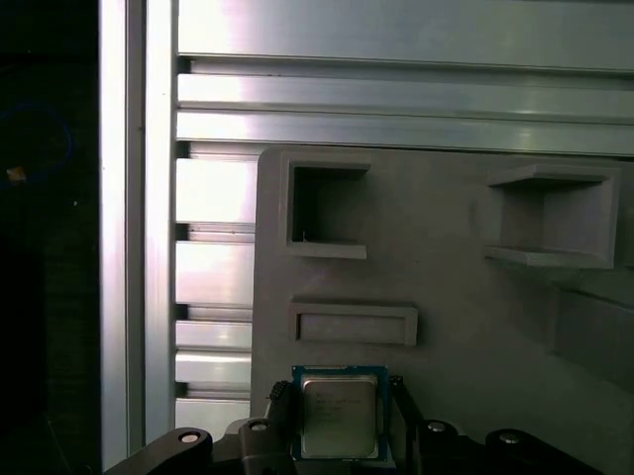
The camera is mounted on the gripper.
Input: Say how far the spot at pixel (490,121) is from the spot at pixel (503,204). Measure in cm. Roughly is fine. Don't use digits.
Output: Four centimetres.
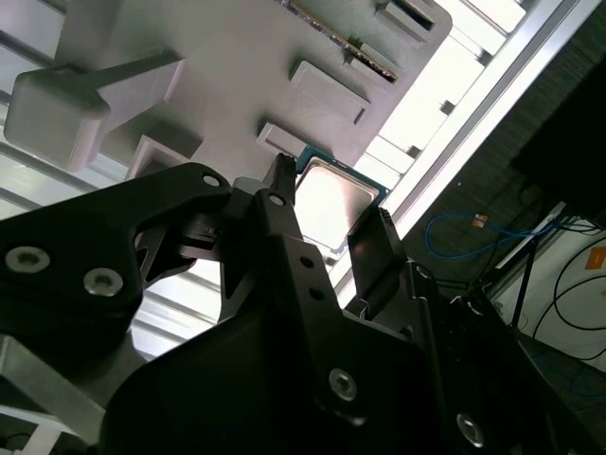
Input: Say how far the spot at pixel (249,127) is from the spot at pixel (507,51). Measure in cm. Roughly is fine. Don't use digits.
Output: Nineteen centimetres.
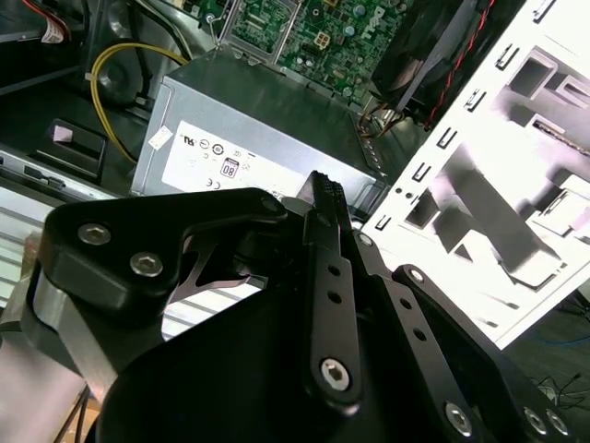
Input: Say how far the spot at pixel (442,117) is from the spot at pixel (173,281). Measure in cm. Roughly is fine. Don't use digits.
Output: Sixteen centimetres.
